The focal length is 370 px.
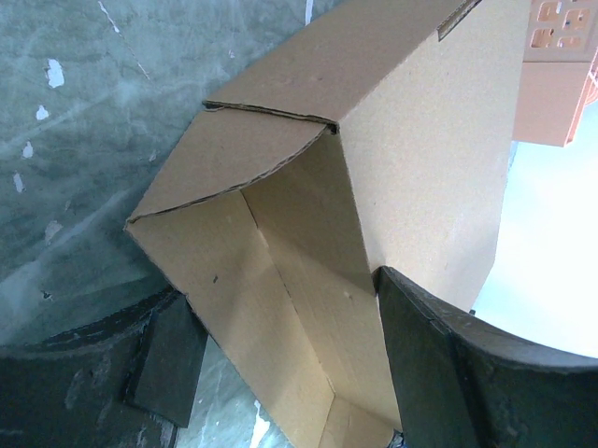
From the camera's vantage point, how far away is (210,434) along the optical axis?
0.19 m

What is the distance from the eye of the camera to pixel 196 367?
5.35 inches

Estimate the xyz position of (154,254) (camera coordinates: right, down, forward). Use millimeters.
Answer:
(-44, 9, 112)

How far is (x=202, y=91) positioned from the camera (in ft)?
0.43

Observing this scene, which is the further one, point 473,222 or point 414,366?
point 473,222

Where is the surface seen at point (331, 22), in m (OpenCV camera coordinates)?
(0.014, -0.086, 0.153)

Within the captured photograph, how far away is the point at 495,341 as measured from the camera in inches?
2.89

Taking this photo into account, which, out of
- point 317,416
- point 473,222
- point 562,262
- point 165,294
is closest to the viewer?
point 165,294

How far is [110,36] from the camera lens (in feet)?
0.34

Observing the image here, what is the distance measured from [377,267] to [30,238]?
0.367 feet

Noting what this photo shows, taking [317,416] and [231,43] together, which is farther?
[317,416]

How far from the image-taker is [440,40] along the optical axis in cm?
12.6

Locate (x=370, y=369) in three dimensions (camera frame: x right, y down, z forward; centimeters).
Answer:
(3.9, 7.6, 19.4)

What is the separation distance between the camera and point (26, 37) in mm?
89

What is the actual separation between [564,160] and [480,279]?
0.49m

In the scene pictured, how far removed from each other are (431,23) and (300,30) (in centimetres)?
5.8

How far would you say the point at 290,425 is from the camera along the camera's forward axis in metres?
0.22

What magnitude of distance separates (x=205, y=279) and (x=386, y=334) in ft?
0.23

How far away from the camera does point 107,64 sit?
105 mm

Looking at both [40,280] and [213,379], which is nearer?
[40,280]

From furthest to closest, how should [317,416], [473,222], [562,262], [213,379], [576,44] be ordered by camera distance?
[562,262]
[576,44]
[317,416]
[473,222]
[213,379]

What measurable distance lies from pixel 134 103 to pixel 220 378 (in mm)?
136
